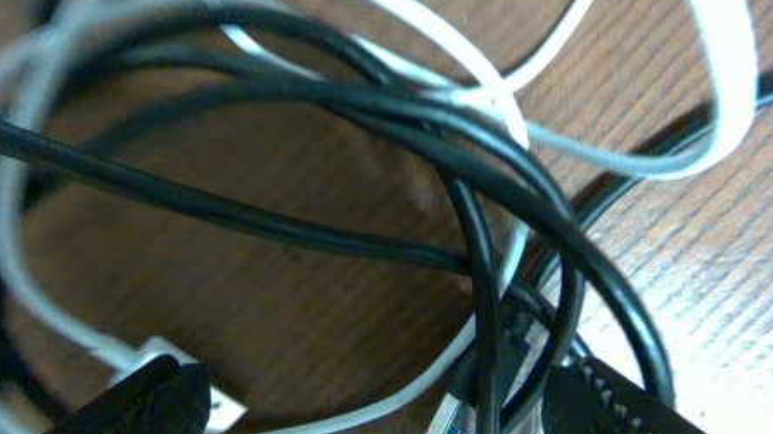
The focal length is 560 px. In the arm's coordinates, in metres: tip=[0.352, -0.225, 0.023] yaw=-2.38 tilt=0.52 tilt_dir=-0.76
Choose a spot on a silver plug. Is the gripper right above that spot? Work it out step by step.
Silver plug: pixel (448, 431)
Where the gripper would land: (378, 349)
Error right in the image ≈ 0.015 m
Error up in the image ≈ -0.015 m
Image right, in the arm's axes = (cos(yaw), sin(yaw)) = (cos(-2.38), sin(-2.38)) = (-0.724, -0.690)
Image up, in the arm's axes = (-sin(yaw), cos(yaw)) = (0.690, -0.724)
Move = error right × image right + error up × image up = 0.015 × (-0.724, -0.690) + (-0.015) × (0.690, -0.724) = (-0.021, 0.001) m
Goal = tip + move = (0.352, -0.225) + (-0.021, 0.001) = (0.331, -0.224) m
Distance to move = √((-0.021)² + 0.001²) = 0.021 m
Lined up (within 0.02 m)? 0.021 ≥ 0.02, so no
